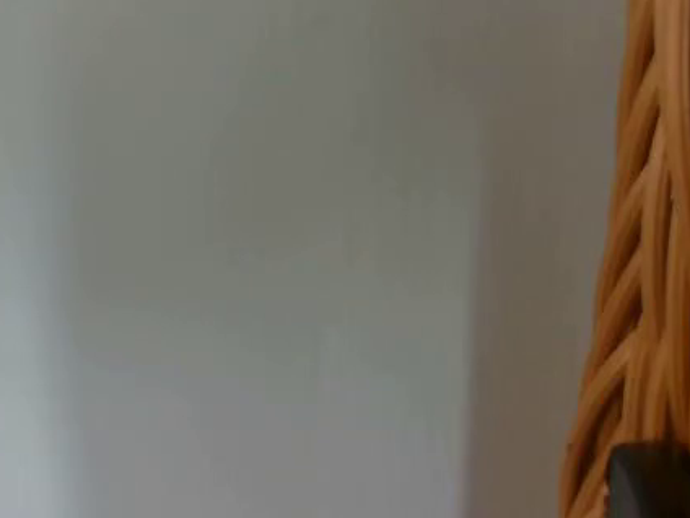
Out of the point at [248, 297] and the point at [531, 419], closest to the camera is the point at [248, 297].
Out of the point at [433, 393] and the point at [5, 289], closest to the camera is the point at [5, 289].
Straight-line distance, the point at [531, 419] to the point at [433, 393]: 1in.
From where the picture was taken, the point at [375, 179] is about 8in away.
From where the picture was taken, the point at [293, 377] is about 8in away.
The z-distance from the camera to the point at [350, 437] is 8in.
The point at [293, 377] lies at a distance from the point at [5, 289] of about 2in.
